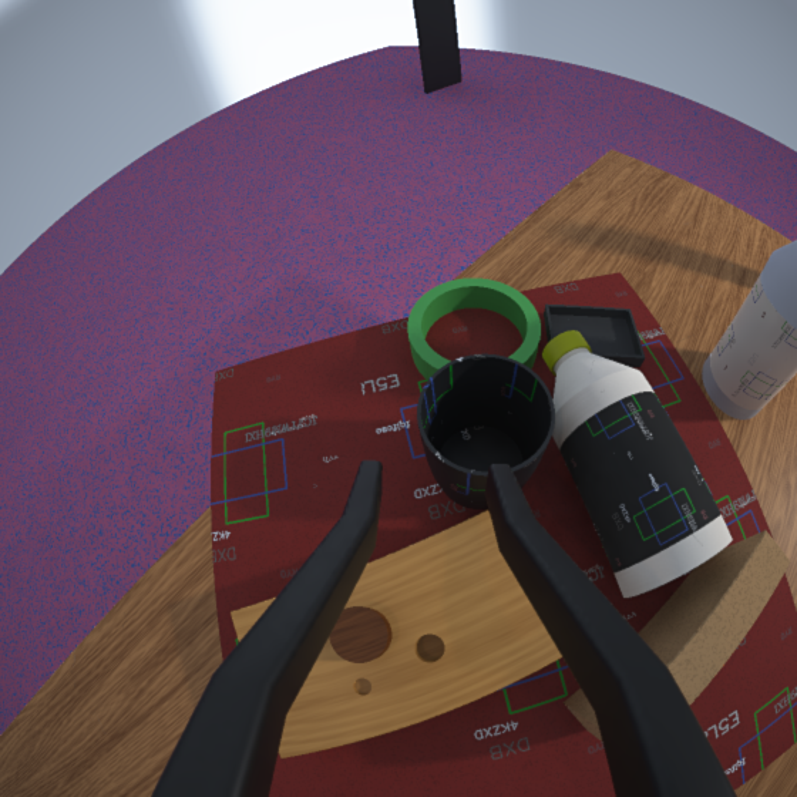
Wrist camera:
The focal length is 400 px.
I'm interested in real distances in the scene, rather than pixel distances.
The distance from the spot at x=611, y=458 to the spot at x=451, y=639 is 11.6cm.
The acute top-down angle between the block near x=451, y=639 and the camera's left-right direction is 22 degrees.
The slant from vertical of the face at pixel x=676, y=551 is 64 degrees.
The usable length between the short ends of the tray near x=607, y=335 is 6.9cm.
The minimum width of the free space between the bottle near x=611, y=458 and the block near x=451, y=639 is 4.4cm.
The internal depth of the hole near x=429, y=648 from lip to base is 1.1cm.
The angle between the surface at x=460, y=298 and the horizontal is 90 degrees.
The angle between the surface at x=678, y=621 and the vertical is 0 degrees.
